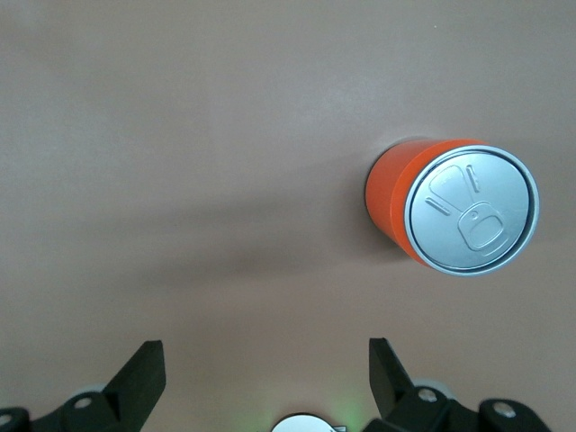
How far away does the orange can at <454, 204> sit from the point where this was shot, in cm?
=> About 43.3 centimeters.
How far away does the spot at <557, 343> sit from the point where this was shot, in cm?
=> About 66.3 centimeters.
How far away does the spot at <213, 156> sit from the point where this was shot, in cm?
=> About 60.3 centimeters.
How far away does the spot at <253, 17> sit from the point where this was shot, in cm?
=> About 55.7 centimeters.
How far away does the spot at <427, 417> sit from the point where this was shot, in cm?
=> About 9.5 centimeters.
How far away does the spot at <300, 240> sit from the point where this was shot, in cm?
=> About 63.2 centimeters.
